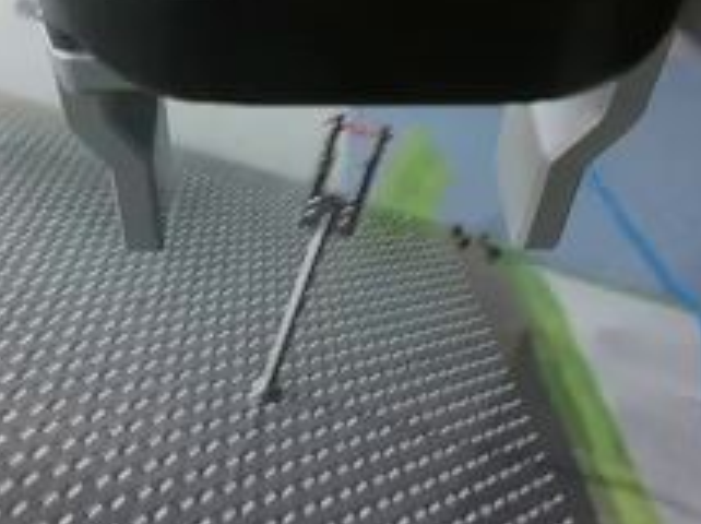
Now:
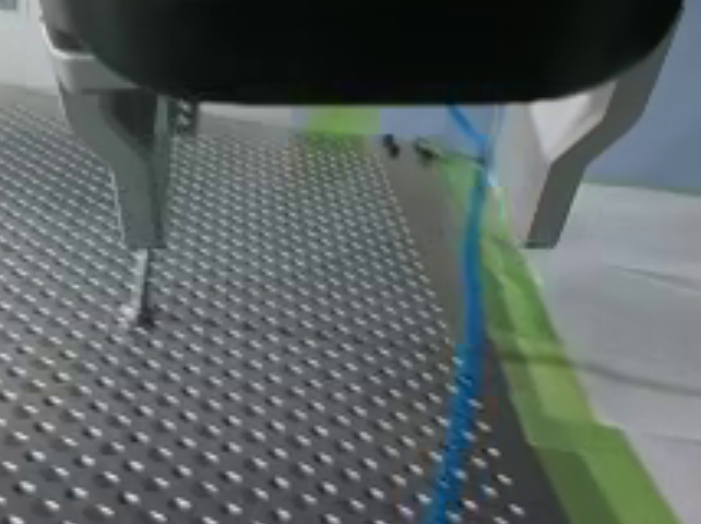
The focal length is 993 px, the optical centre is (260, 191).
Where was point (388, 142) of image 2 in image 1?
[458, 233]
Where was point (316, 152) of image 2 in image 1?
[398, 235]
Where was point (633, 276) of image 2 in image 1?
[687, 406]
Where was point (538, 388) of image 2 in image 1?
[621, 514]
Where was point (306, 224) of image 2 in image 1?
[397, 313]
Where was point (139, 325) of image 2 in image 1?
[267, 403]
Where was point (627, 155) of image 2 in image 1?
[666, 272]
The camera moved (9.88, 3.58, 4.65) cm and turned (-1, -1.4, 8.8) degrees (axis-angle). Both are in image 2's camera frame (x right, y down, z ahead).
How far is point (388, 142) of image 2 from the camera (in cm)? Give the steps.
Match in image 1: (458, 233)
Lens distortion: small
With the camera's turn undone = (458, 233) rotated by (1, 1.4, -8.8) degrees = (486, 183)
Disparity in x = 486 - 388 = 98 px
Pixels from centre = 486 - 260 = 226 px
Depth = (focal length * move right - pixels from centre * move ahead) / disparity = (993 * 9.88 - 226 * 4.65) / 98 = (9810.84 - 1050.9) / 98 = 8759.94 / 98 = 89.4 cm
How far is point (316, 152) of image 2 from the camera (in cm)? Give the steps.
Match in image 1: (398, 235)
Lens distortion: small
With the camera's turn undone = (398, 235) rotated by (1, 1.4, -8.8) degrees = (426, 194)
Disparity in x = 426 - 316 = 110 px
Pixels from centre = 426 - 260 = 166 px
Depth = (focal length * move right - pixels from centre * move ahead) / disparity = (993 * 9.88 - 166 * 4.65) / 110 = (9810.84 - 771.9) / 110 = 9038.94 / 110 = 82.2 cm
